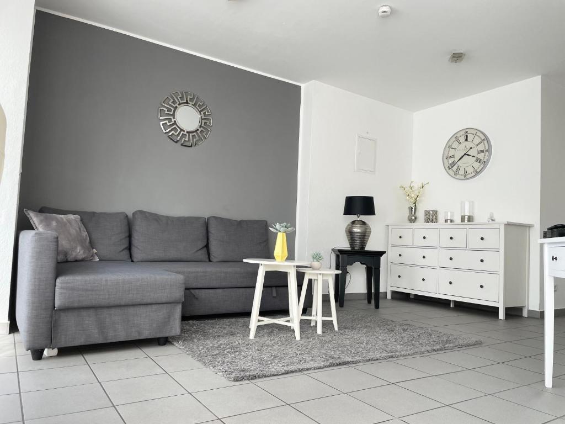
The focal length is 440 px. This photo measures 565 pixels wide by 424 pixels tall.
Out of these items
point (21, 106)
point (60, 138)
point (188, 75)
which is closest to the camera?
point (21, 106)

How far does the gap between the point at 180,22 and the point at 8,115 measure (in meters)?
1.63

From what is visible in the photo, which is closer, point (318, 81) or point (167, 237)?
point (167, 237)

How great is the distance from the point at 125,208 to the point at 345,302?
8.57 ft

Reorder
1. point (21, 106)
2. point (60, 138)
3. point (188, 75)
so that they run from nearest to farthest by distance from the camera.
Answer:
point (21, 106), point (60, 138), point (188, 75)

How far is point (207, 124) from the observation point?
4496 mm

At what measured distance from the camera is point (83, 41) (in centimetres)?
387

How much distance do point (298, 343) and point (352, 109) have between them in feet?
11.1

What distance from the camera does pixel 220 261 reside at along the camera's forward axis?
13.6 ft

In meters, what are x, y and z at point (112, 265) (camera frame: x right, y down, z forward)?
(-1.19, 0.37, 3.09)

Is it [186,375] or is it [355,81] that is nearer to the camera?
[186,375]

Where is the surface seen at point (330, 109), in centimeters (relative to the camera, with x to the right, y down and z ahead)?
(56, -121, 520)

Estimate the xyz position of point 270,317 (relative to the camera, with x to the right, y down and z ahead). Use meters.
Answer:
(-0.11, 0.94, 3.94)

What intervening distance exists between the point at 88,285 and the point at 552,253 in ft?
8.09

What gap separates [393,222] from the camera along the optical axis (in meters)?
5.75

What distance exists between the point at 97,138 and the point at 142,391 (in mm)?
2648

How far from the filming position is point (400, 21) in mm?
3635

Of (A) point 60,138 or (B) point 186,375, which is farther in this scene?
(A) point 60,138

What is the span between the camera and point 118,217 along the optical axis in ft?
12.5

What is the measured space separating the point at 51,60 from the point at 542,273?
16.6ft

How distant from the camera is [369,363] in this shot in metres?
2.55

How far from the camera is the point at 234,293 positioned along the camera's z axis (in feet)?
12.0

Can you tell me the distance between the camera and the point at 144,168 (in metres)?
4.13
